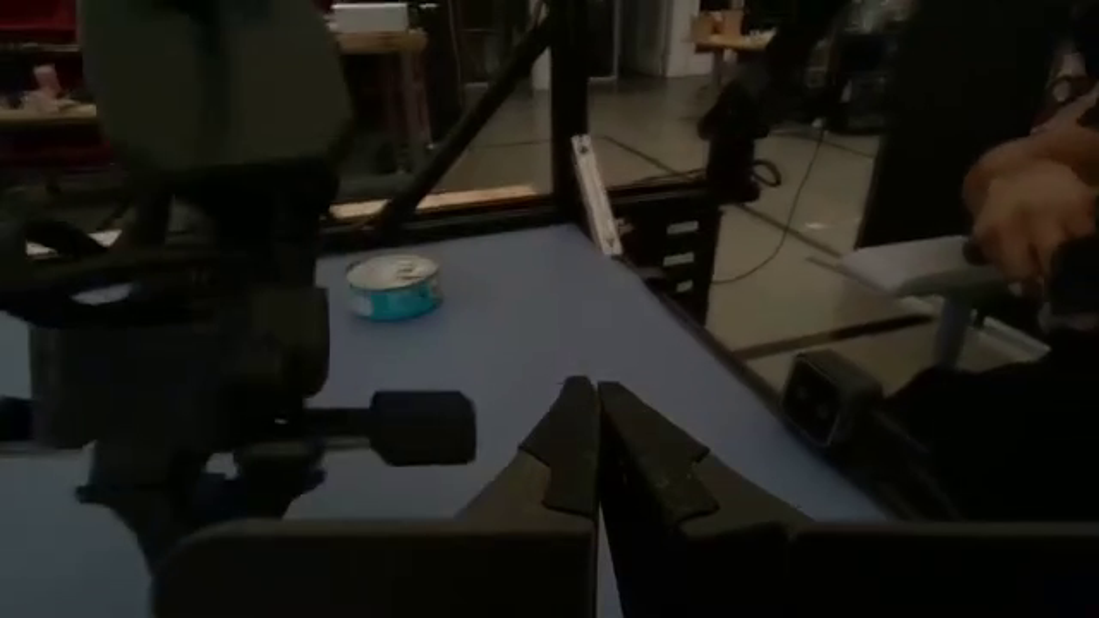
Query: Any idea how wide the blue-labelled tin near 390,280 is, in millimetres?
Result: 76 millimetres
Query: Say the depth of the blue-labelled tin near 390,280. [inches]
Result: 19.3 inches
